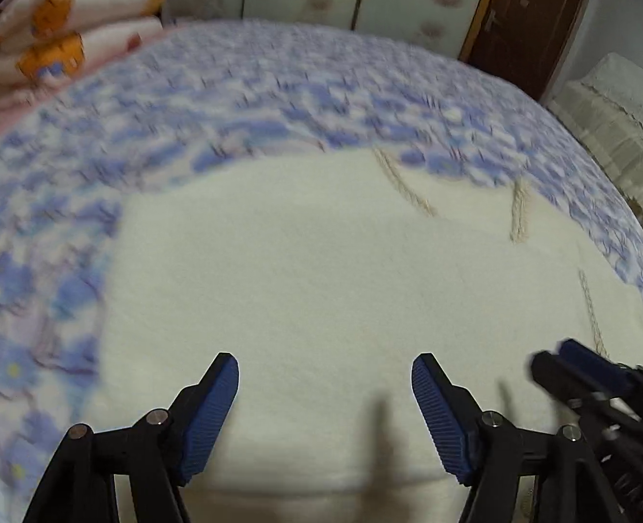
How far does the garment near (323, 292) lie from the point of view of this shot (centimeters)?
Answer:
18.2
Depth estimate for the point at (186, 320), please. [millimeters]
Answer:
153
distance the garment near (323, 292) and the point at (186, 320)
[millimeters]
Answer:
84
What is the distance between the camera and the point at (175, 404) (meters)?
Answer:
0.075
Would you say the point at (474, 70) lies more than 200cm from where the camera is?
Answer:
No
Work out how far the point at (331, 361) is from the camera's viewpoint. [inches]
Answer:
6.1
